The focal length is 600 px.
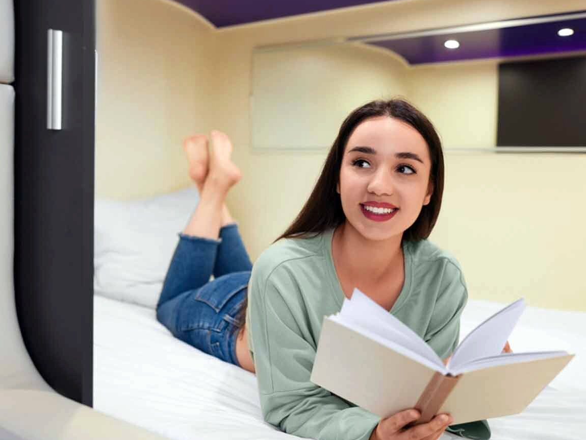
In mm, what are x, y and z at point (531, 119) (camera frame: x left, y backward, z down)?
(-930, -2315, -393)

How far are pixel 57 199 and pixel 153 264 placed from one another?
1.52m

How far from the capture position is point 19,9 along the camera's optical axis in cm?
92

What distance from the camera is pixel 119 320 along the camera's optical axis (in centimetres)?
198

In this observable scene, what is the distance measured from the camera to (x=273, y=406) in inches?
43.5

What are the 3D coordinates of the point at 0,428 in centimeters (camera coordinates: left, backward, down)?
(40, -83, 29)

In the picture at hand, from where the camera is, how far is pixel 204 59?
326 centimetres

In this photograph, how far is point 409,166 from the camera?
3.57ft

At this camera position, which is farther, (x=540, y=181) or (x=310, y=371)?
(x=540, y=181)

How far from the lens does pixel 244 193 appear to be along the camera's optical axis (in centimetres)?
320

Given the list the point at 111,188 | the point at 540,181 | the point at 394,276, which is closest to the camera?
the point at 394,276

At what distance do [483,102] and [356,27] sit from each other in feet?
2.40

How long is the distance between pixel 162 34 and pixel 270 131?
74cm

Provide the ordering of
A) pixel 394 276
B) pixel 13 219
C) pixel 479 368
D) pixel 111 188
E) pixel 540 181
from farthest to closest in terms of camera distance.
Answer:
pixel 111 188, pixel 540 181, pixel 394 276, pixel 13 219, pixel 479 368

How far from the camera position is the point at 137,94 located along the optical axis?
9.71ft

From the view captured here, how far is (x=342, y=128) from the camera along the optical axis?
1.18 metres

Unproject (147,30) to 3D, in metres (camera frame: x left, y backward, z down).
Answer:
(0.72, -2.98, -0.94)

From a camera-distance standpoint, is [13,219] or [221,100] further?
[221,100]

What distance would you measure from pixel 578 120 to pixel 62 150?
77.1 inches

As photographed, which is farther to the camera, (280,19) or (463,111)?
(280,19)

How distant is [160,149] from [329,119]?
91 cm

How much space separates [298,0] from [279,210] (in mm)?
1026

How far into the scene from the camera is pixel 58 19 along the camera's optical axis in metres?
0.88
